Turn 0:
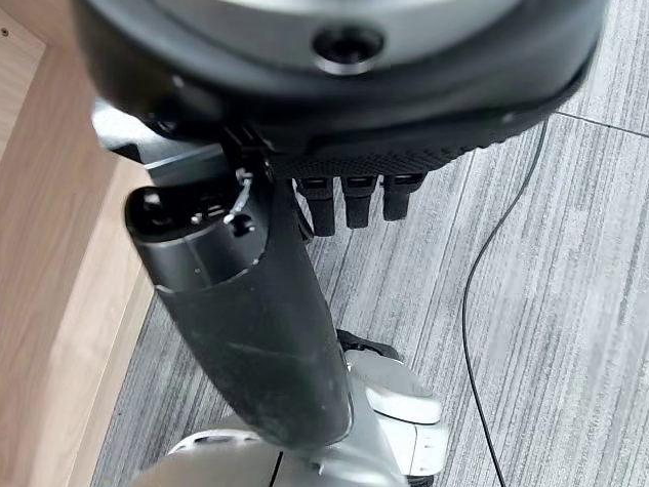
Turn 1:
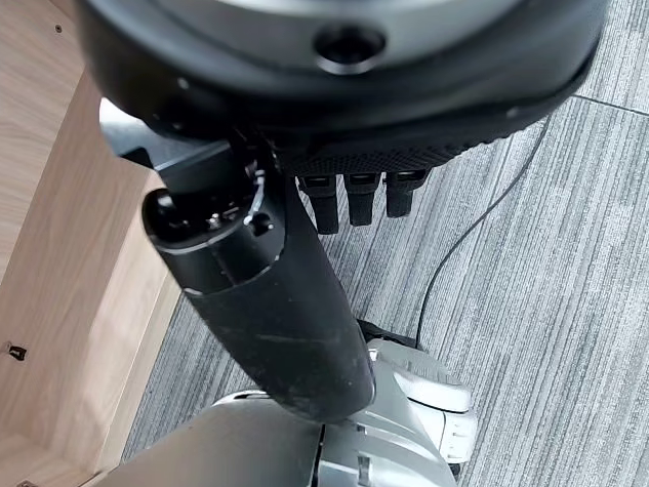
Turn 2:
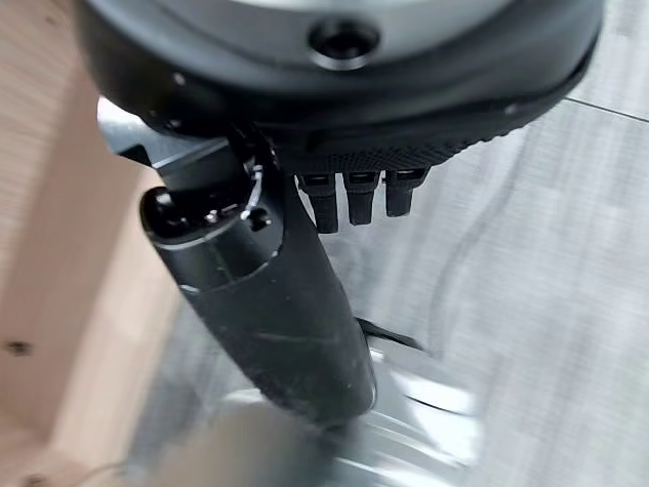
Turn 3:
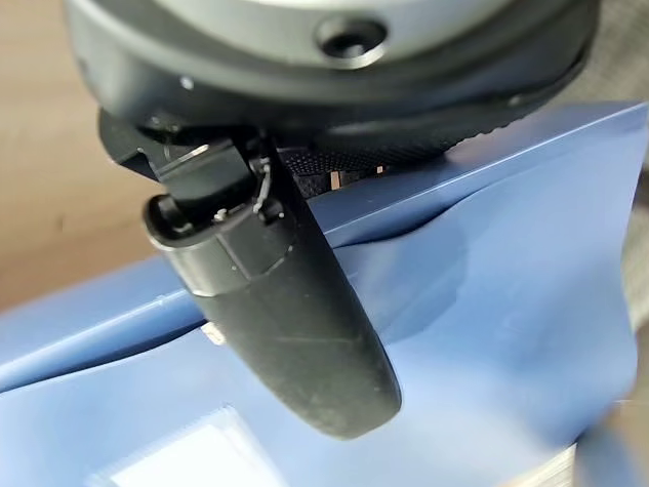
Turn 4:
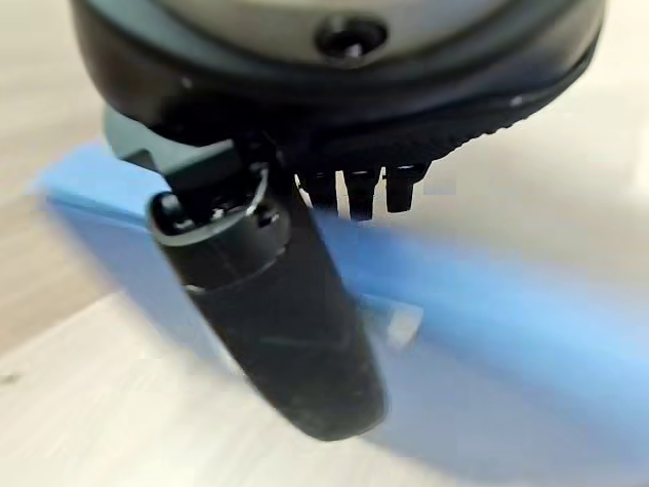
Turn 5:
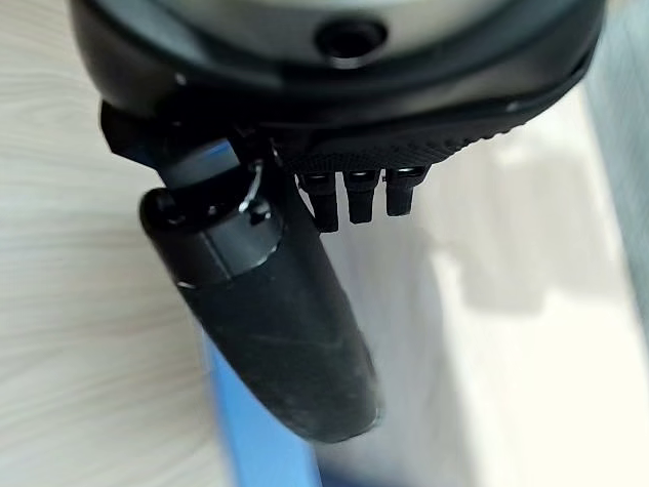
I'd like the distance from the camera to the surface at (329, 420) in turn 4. 8.6 cm.
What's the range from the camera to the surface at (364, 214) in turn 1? Roughly 15.0 cm from the viewpoint.
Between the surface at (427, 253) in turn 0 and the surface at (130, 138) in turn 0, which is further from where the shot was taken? The surface at (427, 253) in turn 0 is further away.
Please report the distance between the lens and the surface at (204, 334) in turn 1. Its depth is about 62.2 cm.
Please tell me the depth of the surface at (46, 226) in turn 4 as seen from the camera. Somewhere near 26.8 cm.
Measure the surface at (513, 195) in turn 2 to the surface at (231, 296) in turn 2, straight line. It's about 64.7 cm.
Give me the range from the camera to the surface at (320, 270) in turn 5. 7.4 cm or so.
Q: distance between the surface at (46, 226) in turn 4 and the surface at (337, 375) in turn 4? Best guess: 31.2 cm.
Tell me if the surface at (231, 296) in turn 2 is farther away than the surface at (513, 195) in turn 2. no
